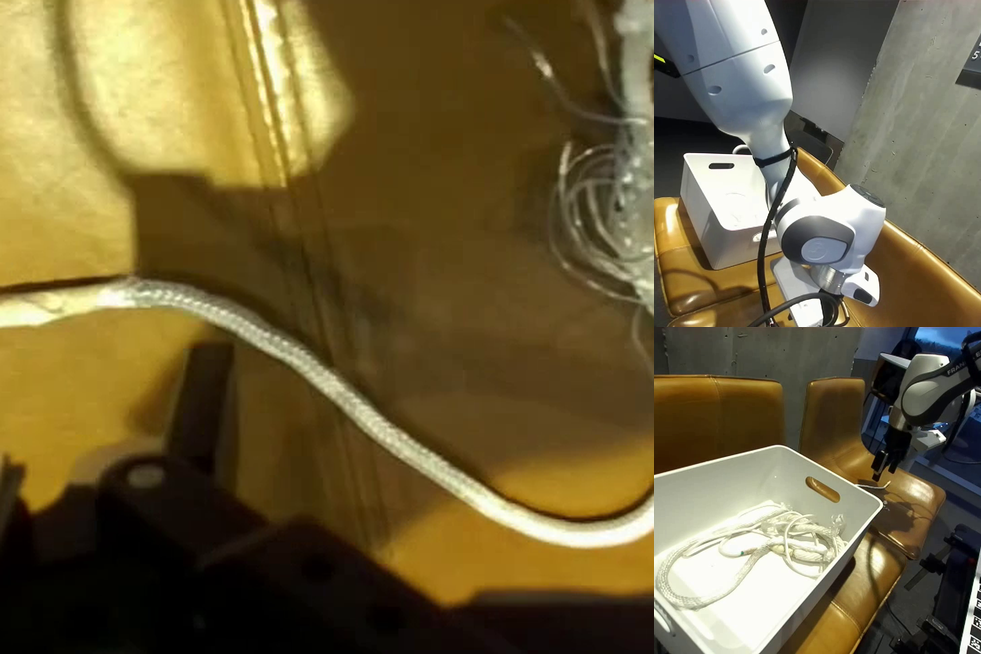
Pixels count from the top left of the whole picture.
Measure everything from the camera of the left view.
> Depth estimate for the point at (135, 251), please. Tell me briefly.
9.1 inches from the camera.
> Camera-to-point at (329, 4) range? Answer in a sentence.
It's 8.3 inches away.
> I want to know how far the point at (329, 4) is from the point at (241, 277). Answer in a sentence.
I get 2.6 inches.
